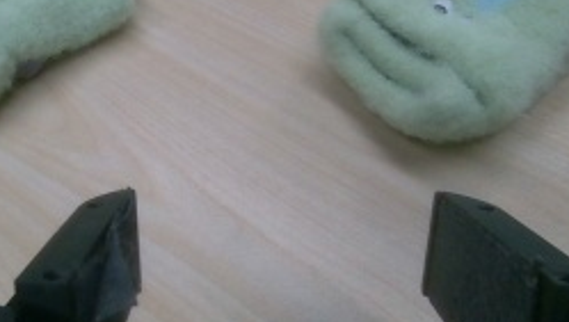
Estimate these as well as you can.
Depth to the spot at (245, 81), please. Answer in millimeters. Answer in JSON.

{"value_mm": 179}

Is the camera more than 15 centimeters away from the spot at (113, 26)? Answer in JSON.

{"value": true}

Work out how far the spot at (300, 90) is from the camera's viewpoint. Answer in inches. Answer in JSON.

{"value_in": 6.9}

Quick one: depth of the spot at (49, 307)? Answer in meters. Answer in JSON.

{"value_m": 0.061}

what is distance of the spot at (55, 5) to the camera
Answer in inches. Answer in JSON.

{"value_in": 7.1}

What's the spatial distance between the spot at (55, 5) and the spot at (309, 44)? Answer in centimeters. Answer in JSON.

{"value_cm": 9.5}

